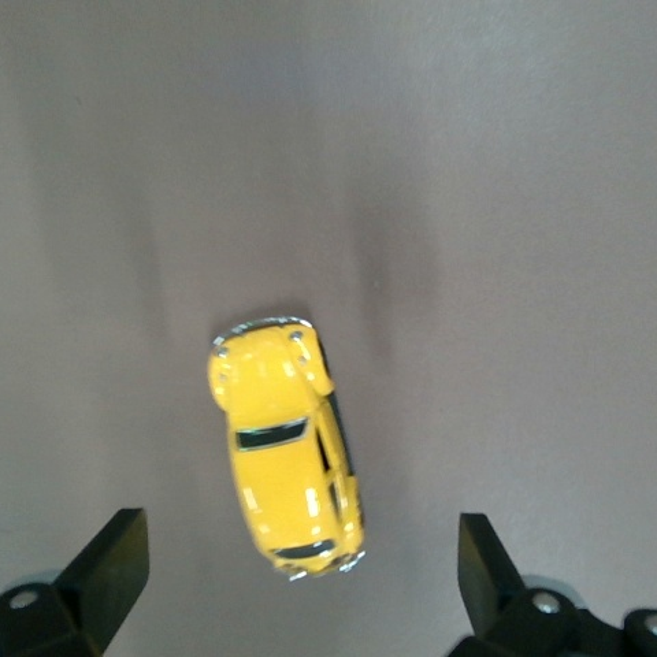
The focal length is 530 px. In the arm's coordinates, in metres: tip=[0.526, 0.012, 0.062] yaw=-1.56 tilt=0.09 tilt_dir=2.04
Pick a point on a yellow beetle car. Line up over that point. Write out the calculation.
Yellow beetle car: at (271, 382)
Where the gripper would land: (320, 476)
Error right in the picture ≈ -0.018 m
Error up in the picture ≈ 0.035 m
Picture right, in the arm's axes = (cos(yaw), sin(yaw)) = (cos(-1.56), sin(-1.56)) = (0.011, -1.000)
Picture up, in the arm's axes = (-sin(yaw), cos(yaw)) = (1.000, 0.011)
Move = error right × picture right + error up × picture up = -0.018 × (0.011, -1.000) + 0.035 × (1.000, 0.011) = (0.035, 0.018) m
Target = tip + move = (0.526, 0.012) + (0.035, 0.018) = (0.561, 0.030) m
Distance to move = √(0.035² + 0.018²) = 0.039 m
Lined up already (within 0.02 m)? 0.039 ≥ 0.02, so no
